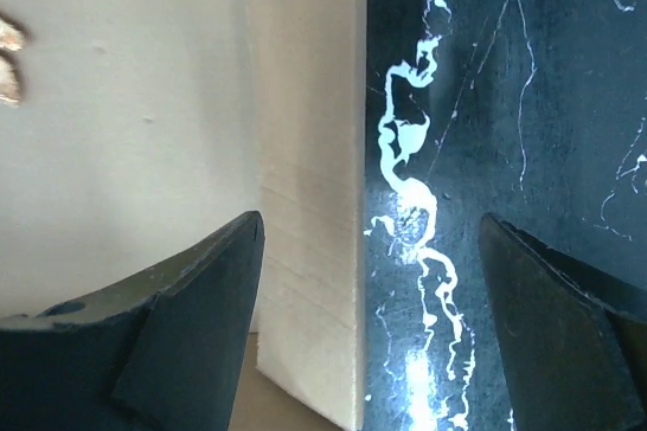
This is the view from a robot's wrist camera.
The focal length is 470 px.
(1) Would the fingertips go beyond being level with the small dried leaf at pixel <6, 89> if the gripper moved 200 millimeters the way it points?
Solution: Yes
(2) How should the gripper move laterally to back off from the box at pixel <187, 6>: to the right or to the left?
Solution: Right
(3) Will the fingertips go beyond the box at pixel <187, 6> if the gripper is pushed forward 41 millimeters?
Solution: No
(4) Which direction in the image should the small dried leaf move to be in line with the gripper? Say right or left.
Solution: Right
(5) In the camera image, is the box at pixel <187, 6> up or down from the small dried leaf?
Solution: Up
